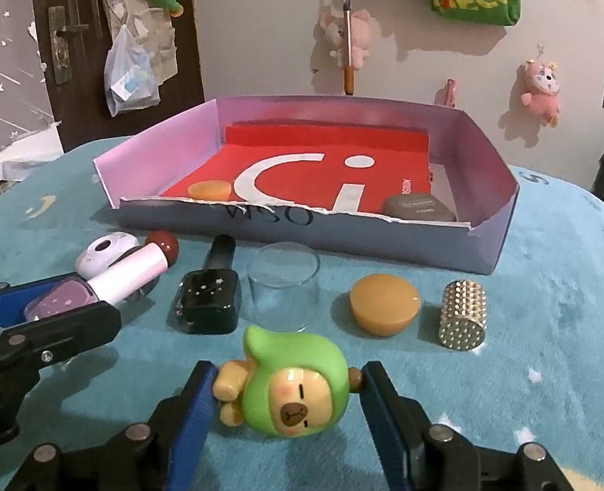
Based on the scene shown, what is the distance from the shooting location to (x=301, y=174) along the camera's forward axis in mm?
337

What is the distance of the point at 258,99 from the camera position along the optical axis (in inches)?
15.39

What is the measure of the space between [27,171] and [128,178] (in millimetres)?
618

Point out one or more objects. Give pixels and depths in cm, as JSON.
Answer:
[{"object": "green hood", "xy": [295, 391], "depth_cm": 9.7}]

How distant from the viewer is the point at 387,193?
11.57 inches

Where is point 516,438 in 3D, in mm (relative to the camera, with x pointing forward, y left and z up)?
(110, -100, -83)

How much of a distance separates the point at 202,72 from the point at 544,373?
160.0 cm

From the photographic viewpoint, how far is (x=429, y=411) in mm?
129

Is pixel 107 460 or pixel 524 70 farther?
pixel 524 70

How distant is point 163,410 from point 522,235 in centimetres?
28.5

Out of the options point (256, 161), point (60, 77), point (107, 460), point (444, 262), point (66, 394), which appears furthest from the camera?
point (60, 77)

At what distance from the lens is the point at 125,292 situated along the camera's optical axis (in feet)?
0.462

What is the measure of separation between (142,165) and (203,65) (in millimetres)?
1307

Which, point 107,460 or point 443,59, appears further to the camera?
point 443,59

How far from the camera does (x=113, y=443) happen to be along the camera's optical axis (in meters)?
0.061

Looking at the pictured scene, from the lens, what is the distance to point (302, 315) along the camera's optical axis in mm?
170

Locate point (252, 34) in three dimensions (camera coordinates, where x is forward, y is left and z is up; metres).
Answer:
(1.192, 0.194, 0.892)

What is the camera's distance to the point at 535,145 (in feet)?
3.526
